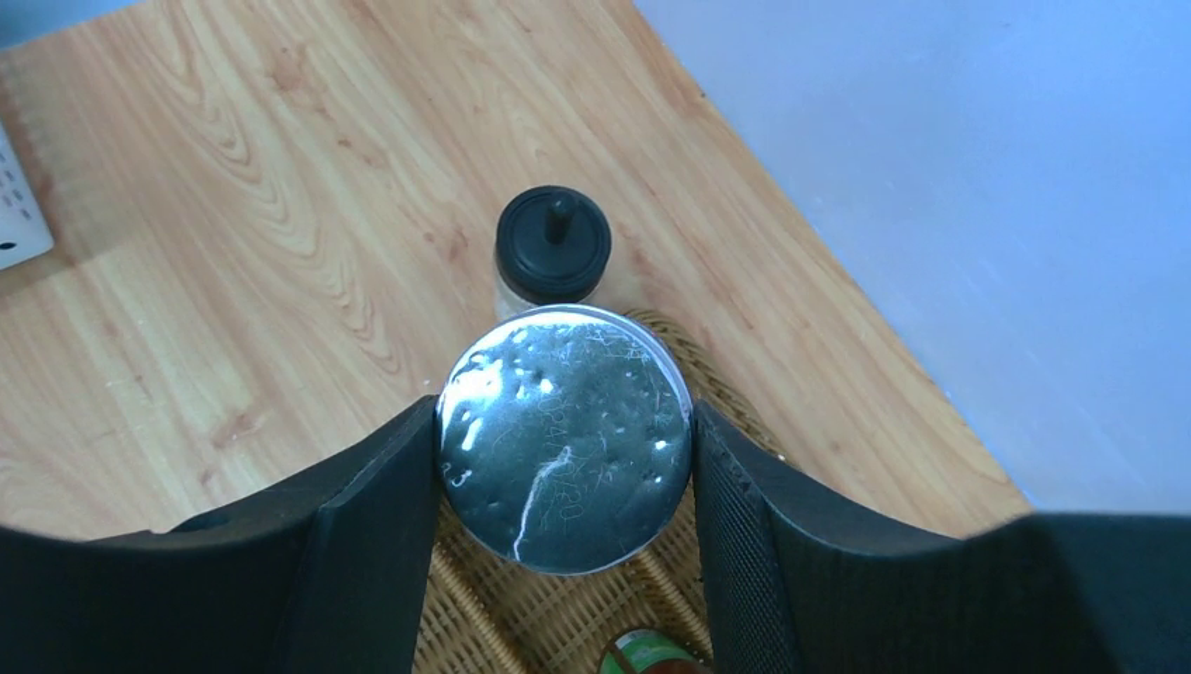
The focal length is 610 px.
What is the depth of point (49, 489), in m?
0.347
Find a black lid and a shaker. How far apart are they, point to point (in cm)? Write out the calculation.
Black lid: pixel (552, 228), depth ≈ 29.8 cm
Shaker: pixel (563, 400), depth ≈ 12.8 cm
Gap across the image ≈ 6.7 cm
Depth gap = 29.8 - 12.8 = 17.0 cm
Straight-line distance = sqrt(gap across the image^2 + depth gap^2) = sqrt(6.7^2 + 17.0^2) = 18.3 cm
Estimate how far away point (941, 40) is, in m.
0.314
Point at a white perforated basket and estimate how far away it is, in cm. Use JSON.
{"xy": [27, 239], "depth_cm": 36.3}
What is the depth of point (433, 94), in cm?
45.7
